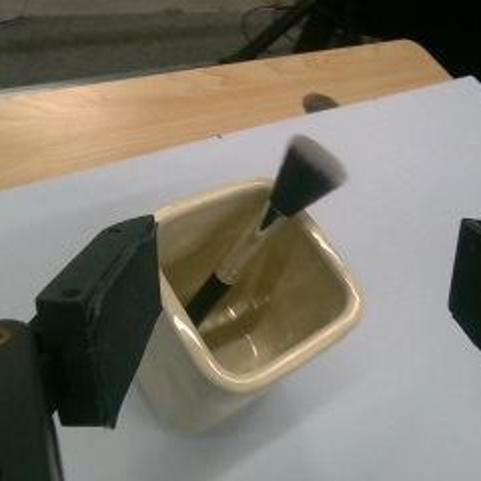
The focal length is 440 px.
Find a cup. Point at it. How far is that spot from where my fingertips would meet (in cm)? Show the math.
Where the fingertips would meet: at (301, 248), depth ≈ 11.2 cm
Cup: at (287, 311), depth ≈ 23.3 cm
Forward = object depth − fingertip depth = 23.3 − 11.2 = 12.1 cm
Right of the fingertips ≈ 0.3 cm
Down from the fingertips ≈ 3.6 cm
Straight-line distance = √(forward² + right² + down²) = √(12.1² + 0.3² + 3.6²) = 12.6 cm
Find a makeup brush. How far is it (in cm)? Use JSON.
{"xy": [311, 175], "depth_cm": 17.1}
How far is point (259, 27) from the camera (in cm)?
173.9
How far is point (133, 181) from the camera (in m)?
0.317
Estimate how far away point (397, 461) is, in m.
0.272
